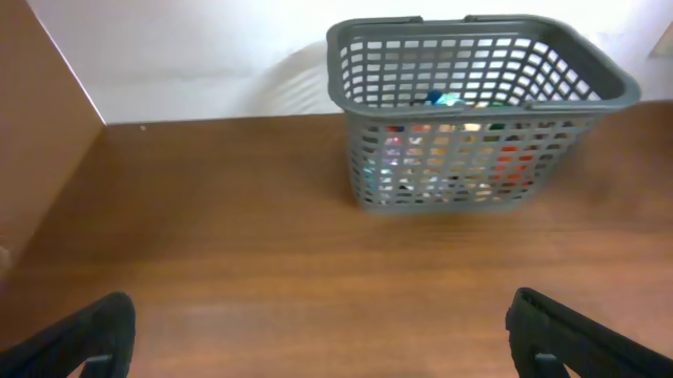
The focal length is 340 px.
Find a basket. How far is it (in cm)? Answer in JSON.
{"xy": [464, 156], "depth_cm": 53.5}
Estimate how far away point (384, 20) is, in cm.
63.7
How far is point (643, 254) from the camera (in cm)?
61.1
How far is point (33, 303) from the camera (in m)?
0.560
